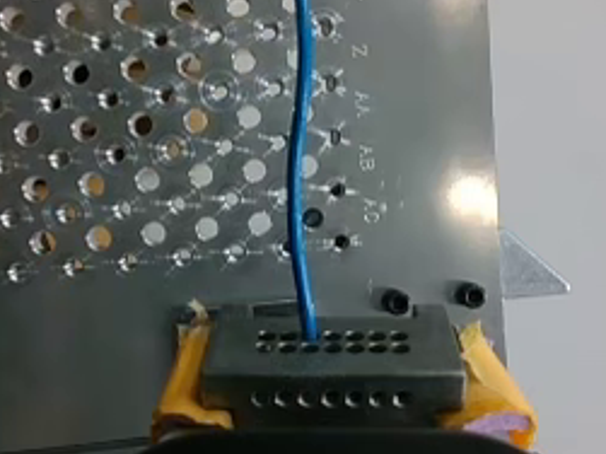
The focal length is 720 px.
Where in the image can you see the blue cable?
[300,134]

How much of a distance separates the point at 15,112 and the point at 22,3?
3.8 centimetres

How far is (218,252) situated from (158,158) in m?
0.041

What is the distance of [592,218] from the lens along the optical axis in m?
0.303

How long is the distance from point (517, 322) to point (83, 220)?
0.181 m

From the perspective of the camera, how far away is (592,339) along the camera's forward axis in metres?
0.312

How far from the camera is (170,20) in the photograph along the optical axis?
0.877 feet

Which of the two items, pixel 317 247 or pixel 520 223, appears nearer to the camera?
pixel 317 247

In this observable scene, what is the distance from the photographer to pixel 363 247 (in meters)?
0.279

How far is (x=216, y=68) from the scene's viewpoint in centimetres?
27.0

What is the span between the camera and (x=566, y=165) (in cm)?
29.8

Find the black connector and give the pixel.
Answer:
(331, 361)

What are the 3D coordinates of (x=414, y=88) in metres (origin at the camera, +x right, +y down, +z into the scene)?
(0.042, -0.052, 0.275)

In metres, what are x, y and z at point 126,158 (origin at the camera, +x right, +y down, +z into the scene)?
(-0.065, -0.025, 0.270)

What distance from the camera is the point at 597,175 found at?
30.0cm

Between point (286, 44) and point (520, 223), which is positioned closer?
point (286, 44)

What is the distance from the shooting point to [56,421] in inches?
10.89

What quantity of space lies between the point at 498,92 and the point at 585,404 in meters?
0.143
